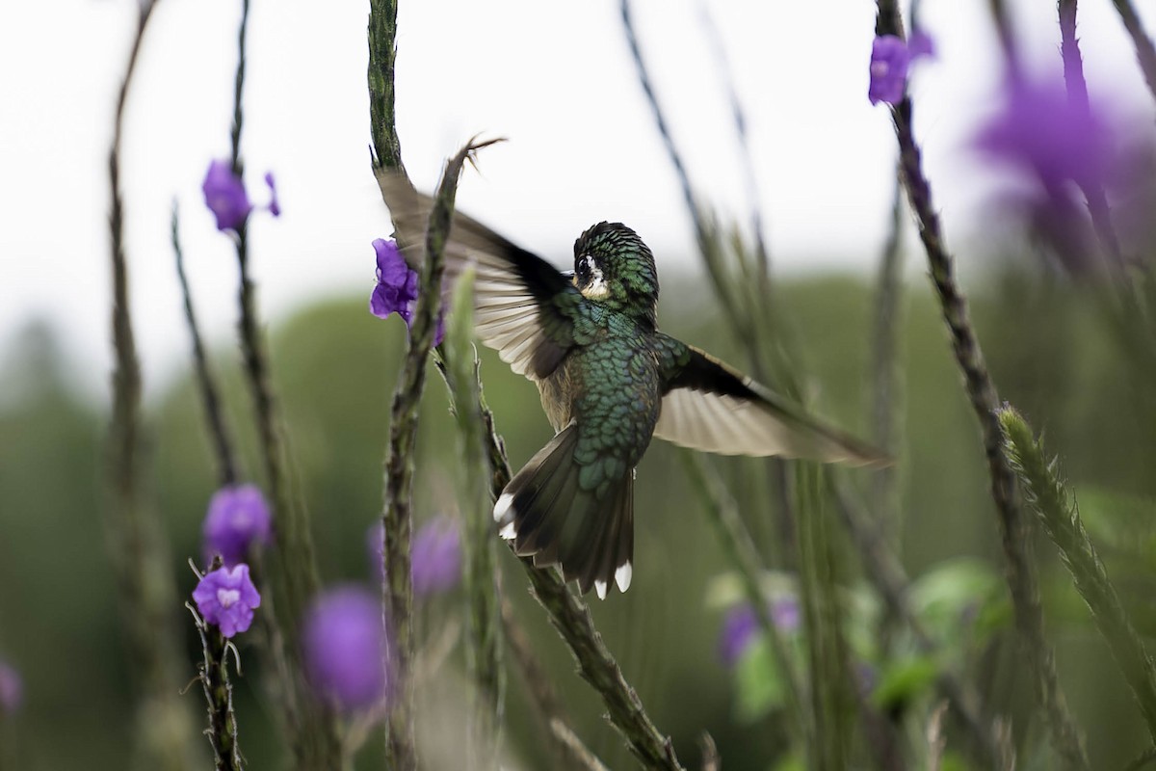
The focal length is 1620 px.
### What is the true length of the hummingbird, not its size in pixels? No need to be exact. Don't use digits.
one hundred three millimetres

